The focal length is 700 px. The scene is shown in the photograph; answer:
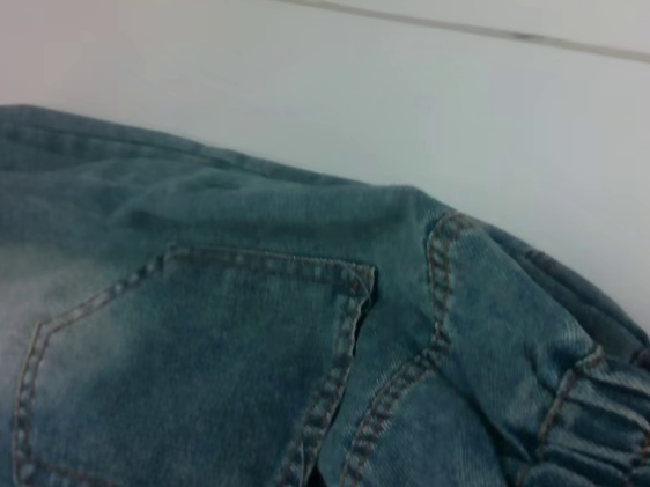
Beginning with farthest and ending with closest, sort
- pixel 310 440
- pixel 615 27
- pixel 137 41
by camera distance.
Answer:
pixel 137 41, pixel 615 27, pixel 310 440

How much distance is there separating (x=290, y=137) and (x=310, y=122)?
0.041 feet

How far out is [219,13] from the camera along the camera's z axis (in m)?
0.410

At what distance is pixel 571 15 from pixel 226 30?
18.6 cm

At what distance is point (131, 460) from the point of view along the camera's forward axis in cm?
26.5

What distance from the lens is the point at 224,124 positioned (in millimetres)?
364

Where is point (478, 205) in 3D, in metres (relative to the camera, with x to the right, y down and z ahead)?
(0.065, -0.016, 0.296)

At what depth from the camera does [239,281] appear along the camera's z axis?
11.68 inches

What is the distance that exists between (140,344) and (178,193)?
0.073 metres

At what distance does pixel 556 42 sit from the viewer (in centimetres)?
32.8

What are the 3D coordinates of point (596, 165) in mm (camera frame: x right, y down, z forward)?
(113, -32, 290)

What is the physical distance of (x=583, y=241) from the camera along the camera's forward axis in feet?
0.900

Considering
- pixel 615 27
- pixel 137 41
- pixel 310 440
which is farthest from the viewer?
pixel 137 41

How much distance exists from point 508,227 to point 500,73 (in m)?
0.084

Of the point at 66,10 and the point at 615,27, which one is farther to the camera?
the point at 66,10

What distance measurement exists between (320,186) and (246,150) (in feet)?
0.193

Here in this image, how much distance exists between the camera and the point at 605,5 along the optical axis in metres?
0.330

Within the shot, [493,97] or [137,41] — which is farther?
[137,41]

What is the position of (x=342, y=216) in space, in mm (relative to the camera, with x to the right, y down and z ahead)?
(7, -11, 292)

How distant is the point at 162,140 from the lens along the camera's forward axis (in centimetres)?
36.4

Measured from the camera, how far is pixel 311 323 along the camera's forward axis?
278 millimetres

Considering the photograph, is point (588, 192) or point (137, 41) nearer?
point (588, 192)

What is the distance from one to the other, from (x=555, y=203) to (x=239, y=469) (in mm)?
162
